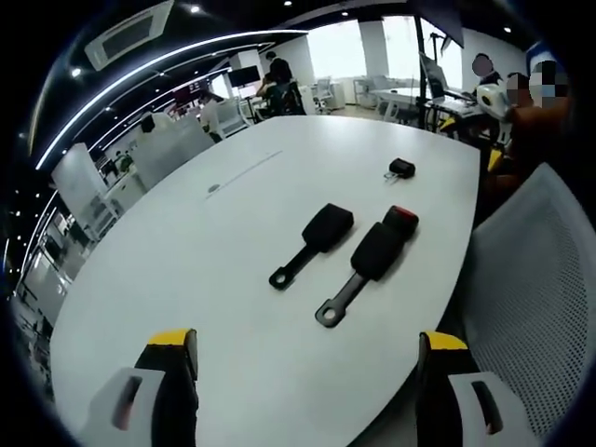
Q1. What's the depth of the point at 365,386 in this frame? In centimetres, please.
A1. 16.0 cm.

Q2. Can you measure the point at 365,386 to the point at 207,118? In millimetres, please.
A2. 2806 mm.

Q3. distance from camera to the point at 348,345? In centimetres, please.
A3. 19.6 cm.

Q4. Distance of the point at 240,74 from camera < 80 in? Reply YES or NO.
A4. NO.

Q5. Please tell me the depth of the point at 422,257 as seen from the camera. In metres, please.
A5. 0.249 m.

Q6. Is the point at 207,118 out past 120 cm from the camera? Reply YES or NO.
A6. YES.

